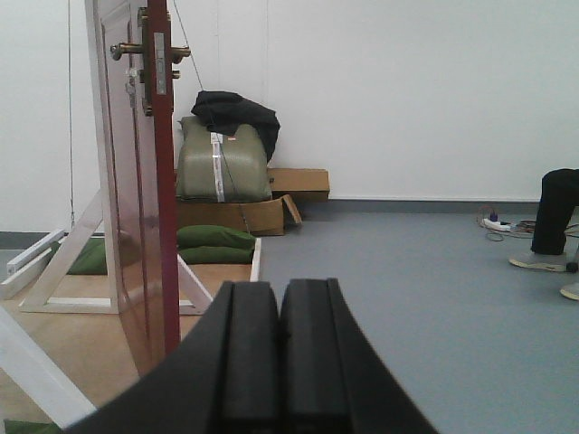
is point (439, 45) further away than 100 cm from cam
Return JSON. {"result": true}
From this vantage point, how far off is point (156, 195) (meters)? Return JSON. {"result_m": 0.992}
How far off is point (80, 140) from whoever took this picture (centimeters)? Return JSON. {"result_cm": 287.4}
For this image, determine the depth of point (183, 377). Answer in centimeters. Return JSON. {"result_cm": 8.2}
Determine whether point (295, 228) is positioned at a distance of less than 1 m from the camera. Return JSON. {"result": false}
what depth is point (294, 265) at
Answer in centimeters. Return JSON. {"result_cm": 249.7}
